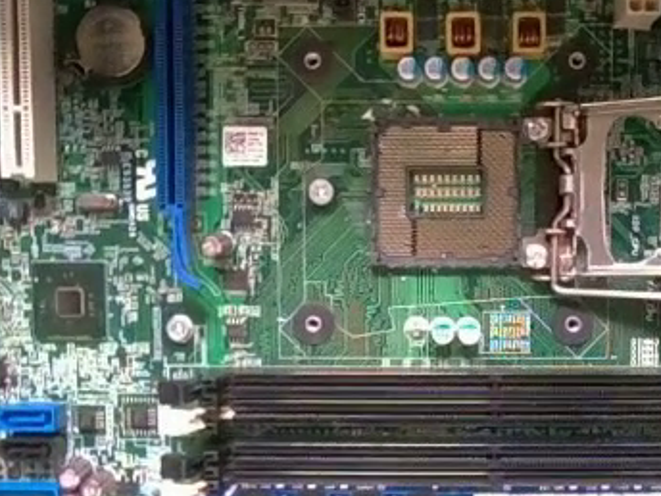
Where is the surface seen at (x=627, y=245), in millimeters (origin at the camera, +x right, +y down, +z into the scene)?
(85, -1, 212)

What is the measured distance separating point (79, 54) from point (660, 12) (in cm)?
16.1

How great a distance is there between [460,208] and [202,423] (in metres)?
0.09

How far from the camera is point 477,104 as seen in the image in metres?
0.22

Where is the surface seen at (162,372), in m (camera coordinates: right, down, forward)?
(-0.049, 0.037, 0.227)

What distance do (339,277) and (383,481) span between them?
0.06 meters

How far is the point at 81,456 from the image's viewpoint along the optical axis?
8.95 inches

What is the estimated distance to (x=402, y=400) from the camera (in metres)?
0.21

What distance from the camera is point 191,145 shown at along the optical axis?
0.22 m

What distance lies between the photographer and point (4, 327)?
231 millimetres

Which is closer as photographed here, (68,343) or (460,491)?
(460,491)

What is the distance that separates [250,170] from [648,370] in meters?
0.13

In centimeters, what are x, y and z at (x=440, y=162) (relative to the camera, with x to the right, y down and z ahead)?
(3.2, -2.4, 21.8)

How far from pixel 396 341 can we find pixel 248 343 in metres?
0.04

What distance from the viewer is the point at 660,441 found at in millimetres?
205

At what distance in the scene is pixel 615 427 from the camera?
20.7 centimetres

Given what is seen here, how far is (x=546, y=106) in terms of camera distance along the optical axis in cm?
21.3

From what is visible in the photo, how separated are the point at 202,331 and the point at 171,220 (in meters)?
0.04

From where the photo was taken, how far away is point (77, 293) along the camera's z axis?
22.9cm
